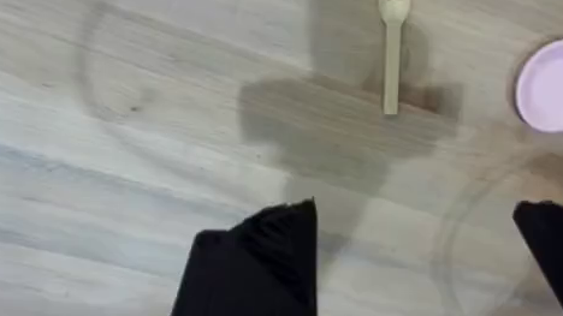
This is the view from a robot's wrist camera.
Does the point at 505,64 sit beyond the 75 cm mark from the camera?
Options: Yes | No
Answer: No
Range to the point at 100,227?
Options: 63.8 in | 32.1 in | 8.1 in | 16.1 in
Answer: 16.1 in
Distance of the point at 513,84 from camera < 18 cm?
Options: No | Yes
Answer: No
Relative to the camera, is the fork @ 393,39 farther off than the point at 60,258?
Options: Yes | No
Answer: No
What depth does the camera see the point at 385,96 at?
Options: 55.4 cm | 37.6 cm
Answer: 37.6 cm
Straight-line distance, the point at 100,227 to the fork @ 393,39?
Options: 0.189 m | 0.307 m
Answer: 0.307 m
